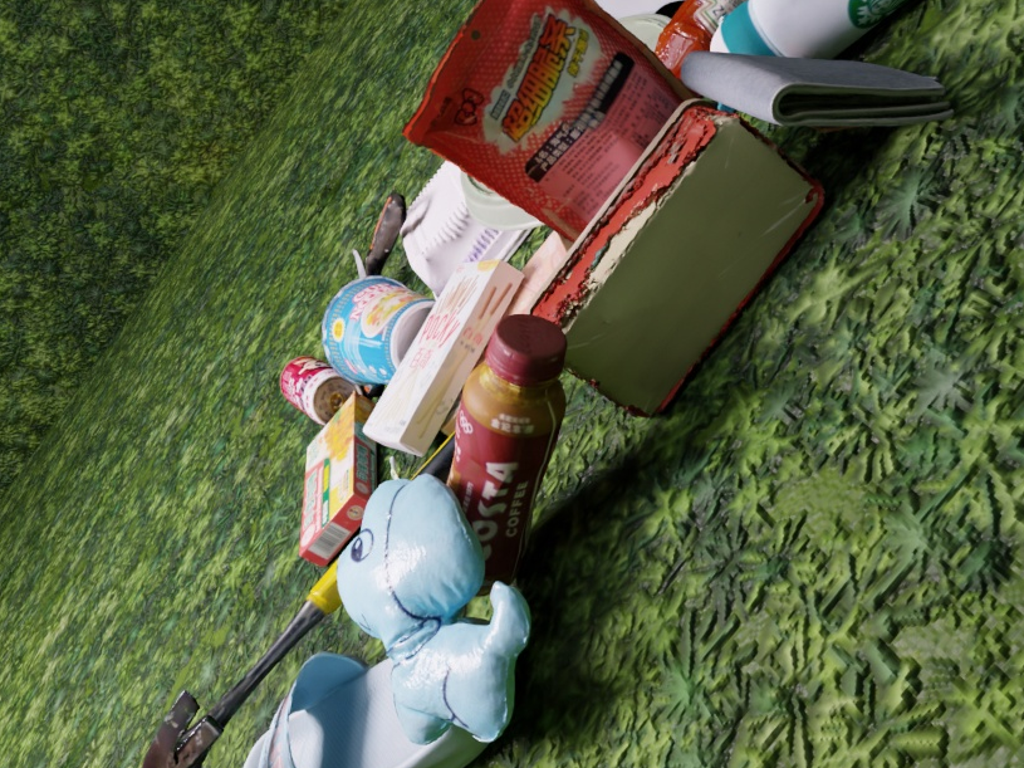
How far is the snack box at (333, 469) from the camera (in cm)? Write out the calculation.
Edges: (347, 399), (333, 559)
Real size ~ 13.8 cm
Size in the image = sqrt((347 - 333)**2 + (559 - 399)**2) = 161 px
Focal length ~ 1150 px
Distance = focal length * real size / size in the image = 1150 * 13.8 / 161 = 98.6 cm
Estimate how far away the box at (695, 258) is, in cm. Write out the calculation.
Edges: (765, 139), (579, 378)
Real size ~ 17.1 cm
Size in the image = sqrt((765 - 579)**2 + (378 - 139)**2) = 303 px
Distance = focal length * real size / size in the image = 1150 * 17.1 / 303 = 64.9 cm
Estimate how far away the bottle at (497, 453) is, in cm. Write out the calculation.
Edges: (559, 326), (483, 591)
Real size ~ 15.5 cm
Size in the image = sqrt((559 - 483)**2 + (591 - 326)**2) = 276 px
Distance = focal length * real size / size in the image = 1150 * 15.5 / 276 = 64.6 cm
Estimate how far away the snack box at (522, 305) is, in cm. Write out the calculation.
Edges: (565, 238), (442, 428)
Real size ~ 16.8 cm
Size in the image = sqrt((565 - 442)**2 + (428 - 238)**2) = 226 px
Distance = focal length * real size / size in the image = 1150 * 16.8 / 226 = 85.5 cm
